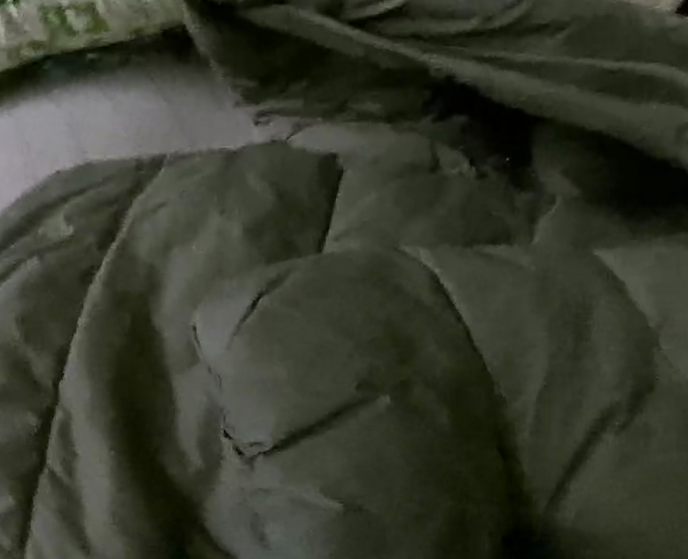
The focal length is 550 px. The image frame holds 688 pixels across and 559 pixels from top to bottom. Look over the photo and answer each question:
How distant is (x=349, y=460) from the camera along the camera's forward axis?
0.096 metres

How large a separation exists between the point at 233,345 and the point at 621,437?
0.322ft

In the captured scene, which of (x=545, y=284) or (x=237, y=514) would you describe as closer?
(x=237, y=514)

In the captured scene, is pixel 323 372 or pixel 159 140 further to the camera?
pixel 159 140

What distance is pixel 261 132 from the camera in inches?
11.82

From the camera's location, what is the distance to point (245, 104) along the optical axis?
0.300 meters

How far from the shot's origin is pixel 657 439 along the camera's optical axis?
120 millimetres

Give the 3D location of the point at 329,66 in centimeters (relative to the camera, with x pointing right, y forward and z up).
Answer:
(-0.9, 26.5, 11.0)

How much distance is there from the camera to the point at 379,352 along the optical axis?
0.373 feet

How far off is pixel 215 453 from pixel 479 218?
128 mm

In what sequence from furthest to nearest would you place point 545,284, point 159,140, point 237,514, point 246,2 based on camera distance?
1. point 159,140
2. point 246,2
3. point 545,284
4. point 237,514

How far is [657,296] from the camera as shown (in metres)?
0.162

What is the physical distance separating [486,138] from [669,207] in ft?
0.347

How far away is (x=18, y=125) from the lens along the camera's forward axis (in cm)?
35.6

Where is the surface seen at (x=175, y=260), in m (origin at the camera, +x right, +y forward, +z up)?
(-0.055, 0.172, 0.008)

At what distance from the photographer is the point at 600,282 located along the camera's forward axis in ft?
0.536

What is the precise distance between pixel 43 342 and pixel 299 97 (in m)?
0.189

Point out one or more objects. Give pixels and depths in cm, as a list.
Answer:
- puffy grey-green quilted coat (363,366): 10.9 cm
